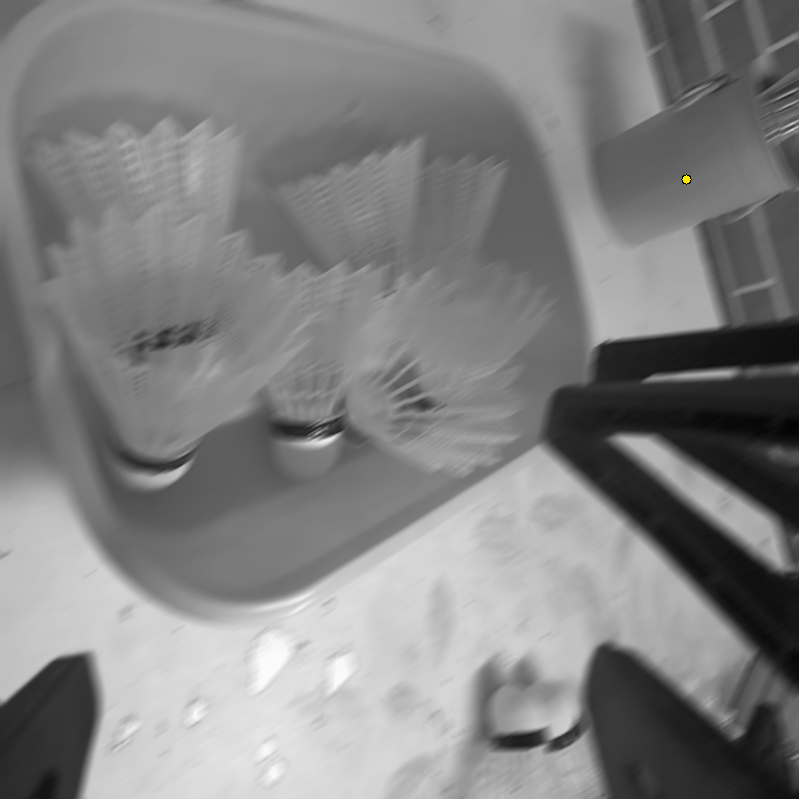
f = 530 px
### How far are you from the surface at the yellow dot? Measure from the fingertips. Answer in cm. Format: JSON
{"result_cm": 44.3}

